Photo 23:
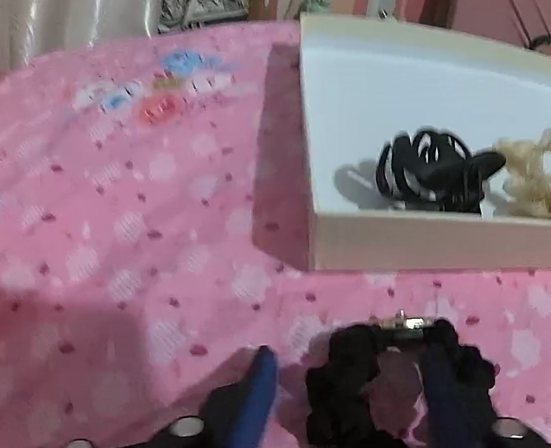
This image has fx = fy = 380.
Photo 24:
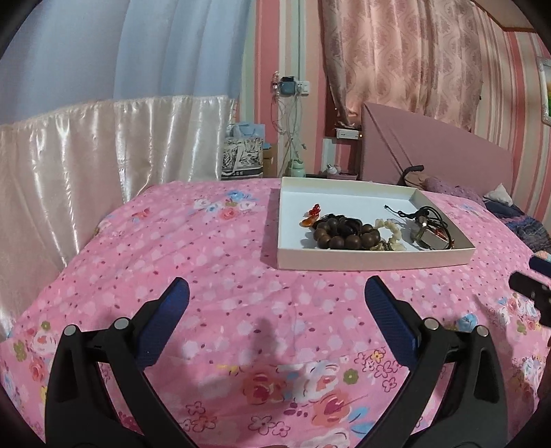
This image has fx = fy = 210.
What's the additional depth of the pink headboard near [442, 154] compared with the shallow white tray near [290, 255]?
around 897 millimetres
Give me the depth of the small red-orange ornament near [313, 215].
around 354 millimetres
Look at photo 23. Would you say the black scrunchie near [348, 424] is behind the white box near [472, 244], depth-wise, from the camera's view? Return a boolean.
false
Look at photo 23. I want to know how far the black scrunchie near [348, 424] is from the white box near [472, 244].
around 85 millimetres
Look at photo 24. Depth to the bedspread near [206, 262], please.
around 263 millimetres
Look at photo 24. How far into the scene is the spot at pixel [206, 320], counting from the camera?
around 190 millimetres
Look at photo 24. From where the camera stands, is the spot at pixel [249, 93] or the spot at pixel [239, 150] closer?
the spot at pixel [239, 150]
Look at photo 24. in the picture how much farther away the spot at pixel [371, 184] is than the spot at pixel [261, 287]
around 201 millimetres
